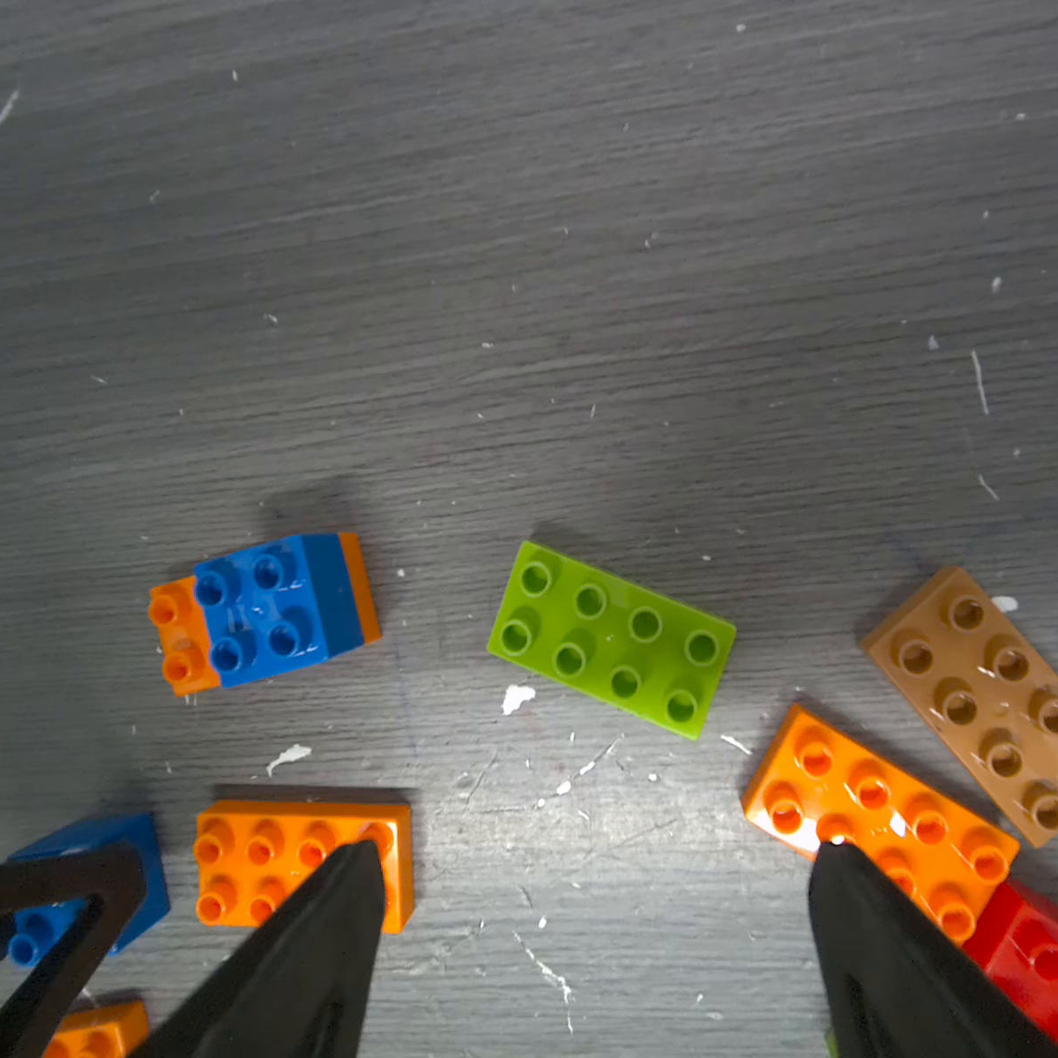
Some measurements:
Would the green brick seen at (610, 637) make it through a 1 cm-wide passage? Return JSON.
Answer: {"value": false}
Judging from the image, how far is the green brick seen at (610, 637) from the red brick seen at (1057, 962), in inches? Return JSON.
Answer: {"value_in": 5.0}
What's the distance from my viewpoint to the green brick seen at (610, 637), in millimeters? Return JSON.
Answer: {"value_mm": 161}
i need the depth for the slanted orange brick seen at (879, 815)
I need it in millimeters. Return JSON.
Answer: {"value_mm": 154}
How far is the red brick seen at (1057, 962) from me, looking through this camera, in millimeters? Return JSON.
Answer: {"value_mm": 140}
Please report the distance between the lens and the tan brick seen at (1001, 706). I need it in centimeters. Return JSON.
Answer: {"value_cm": 15.0}
